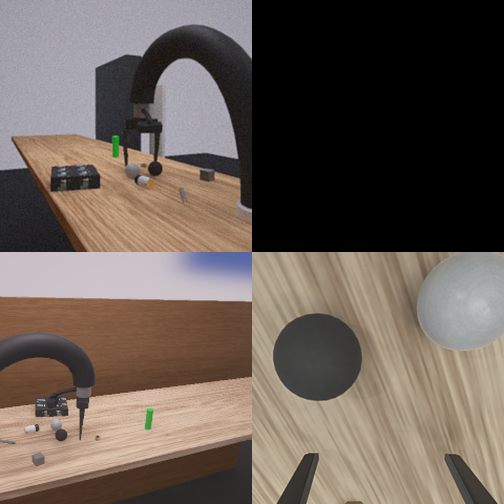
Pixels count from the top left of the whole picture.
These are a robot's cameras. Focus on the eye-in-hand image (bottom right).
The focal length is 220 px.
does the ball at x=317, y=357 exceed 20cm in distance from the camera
no
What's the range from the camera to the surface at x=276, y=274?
~11.4cm
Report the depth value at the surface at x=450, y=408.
~14.7cm
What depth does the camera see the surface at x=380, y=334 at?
~12.8cm
